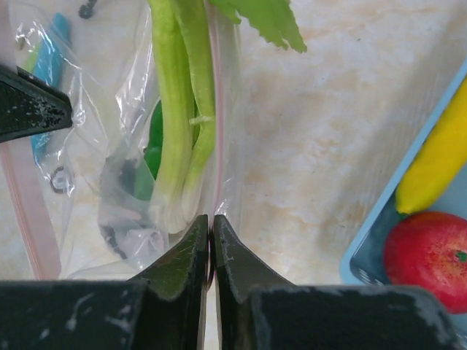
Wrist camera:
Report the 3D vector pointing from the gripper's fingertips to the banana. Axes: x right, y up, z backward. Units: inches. (8.1, 2.8, -4.3)
